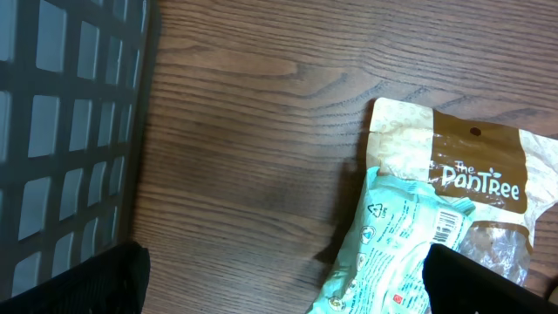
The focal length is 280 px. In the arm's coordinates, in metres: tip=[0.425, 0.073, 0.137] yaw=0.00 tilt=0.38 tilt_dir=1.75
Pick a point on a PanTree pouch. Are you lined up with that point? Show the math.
PanTree pouch: at (485, 161)
Where the gripper would land: (290, 183)
Gap right in the picture ~ 0.137 m
Gap up in the picture ~ 0.024 m
Picture right, in the arm's axes = (cos(yaw), sin(yaw)) = (cos(0.00), sin(0.00)) = (1.000, 0.000)
Picture up, in the arm's axes = (-sin(yaw), cos(yaw)) = (0.000, 1.000)
Move = gap right * picture right + gap up * picture up = 0.137 * (1.000, 0.000) + 0.024 * (0.000, 1.000) = (0.137, 0.024) m
New position = tip + move = (0.425, 0.073) + (0.137, 0.024) = (0.562, 0.097) m
Distance to move = sqrt(0.137**2 + 0.024**2) = 0.139 m
Lined up (within 0.02 m)? 0.139 >= 0.02, so no
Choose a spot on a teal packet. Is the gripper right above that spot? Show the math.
Teal packet: at (405, 221)
Where the gripper would land: (290, 183)
Gap right in the picture ~ 0.076 m
Gap up in the picture ~ -0.013 m
Picture right, in the arm's axes = (cos(yaw), sin(yaw)) = (cos(0.00), sin(0.00)) = (1.000, 0.000)
Picture up, in the arm's axes = (-sin(yaw), cos(yaw)) = (0.000, 1.000)
Move = gap right * picture right + gap up * picture up = 0.076 * (1.000, 0.000) + (-0.013) * (0.000, 1.000) = (0.076, -0.013) m
New position = tip + move = (0.425, 0.073) + (0.076, -0.013) = (0.501, 0.060) m
Distance to move = sqrt(0.076**2 + (-0.013)**2) = 0.077 m
Lined up (within 0.02 m)? 0.077 >= 0.02, so no
